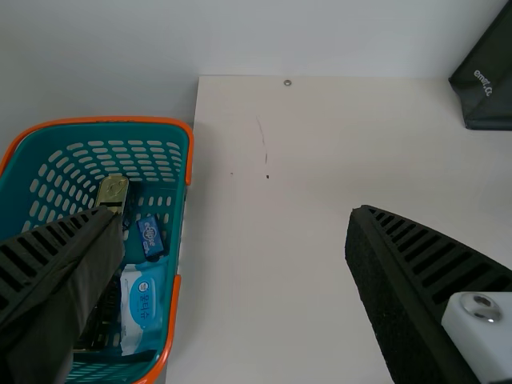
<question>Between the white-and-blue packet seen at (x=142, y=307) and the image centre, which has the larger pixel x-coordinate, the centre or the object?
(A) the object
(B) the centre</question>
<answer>B</answer>
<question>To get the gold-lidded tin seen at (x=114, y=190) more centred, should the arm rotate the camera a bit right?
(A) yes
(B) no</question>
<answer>B</answer>
